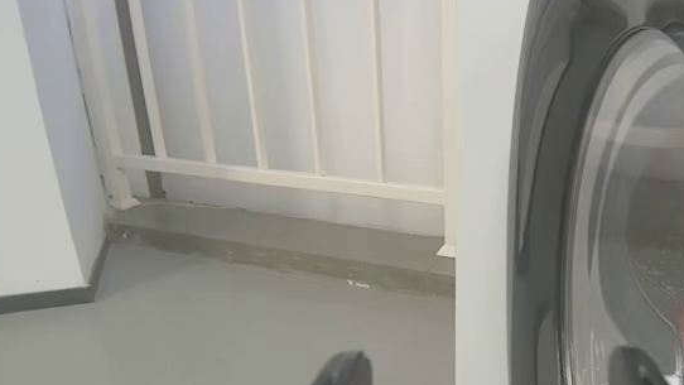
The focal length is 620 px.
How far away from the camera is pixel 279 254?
1807mm

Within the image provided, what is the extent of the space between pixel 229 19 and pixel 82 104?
54.4 cm

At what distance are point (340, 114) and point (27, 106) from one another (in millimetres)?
695

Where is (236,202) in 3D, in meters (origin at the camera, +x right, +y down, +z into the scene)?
(-0.319, 0.042, 2.073)

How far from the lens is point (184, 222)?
2.052 metres

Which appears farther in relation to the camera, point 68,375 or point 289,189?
point 289,189

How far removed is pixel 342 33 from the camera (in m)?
1.611

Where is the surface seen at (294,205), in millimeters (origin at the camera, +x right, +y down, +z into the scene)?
(-135, 45, 1949)

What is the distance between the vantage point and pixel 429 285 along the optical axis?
5.180 ft

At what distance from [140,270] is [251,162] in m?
0.472

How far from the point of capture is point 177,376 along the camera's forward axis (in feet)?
4.265

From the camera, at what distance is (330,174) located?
1759mm

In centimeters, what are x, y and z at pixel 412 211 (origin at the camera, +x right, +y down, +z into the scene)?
(19.2, 5.3, 173.8)

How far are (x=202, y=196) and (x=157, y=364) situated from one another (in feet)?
2.788

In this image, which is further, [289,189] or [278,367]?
[289,189]

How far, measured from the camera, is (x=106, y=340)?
1509 millimetres

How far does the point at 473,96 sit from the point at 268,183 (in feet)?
4.448

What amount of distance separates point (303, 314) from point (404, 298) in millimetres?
258

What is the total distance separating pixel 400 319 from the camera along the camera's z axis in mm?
1458

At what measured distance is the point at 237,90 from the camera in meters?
1.824
